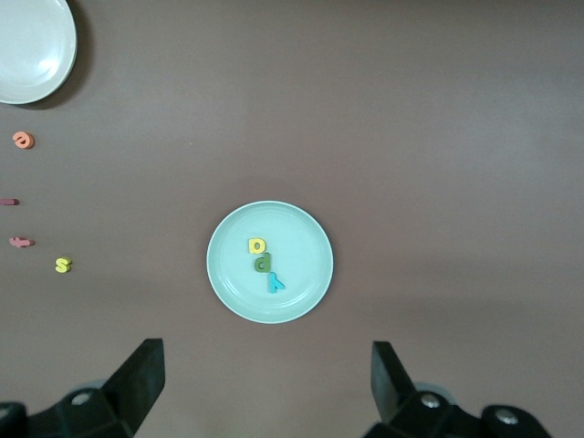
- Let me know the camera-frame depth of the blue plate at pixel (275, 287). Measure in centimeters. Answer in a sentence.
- Along the camera's viewing axis, the blue plate at pixel (275, 287) is 57.8cm out.
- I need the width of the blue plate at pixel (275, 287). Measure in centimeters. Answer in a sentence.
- The estimated width of the blue plate at pixel (275, 287) is 19.7cm.
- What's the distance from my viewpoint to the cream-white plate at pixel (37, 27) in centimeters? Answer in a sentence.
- The range from the camera to the cream-white plate at pixel (37, 27) is 52.8cm.
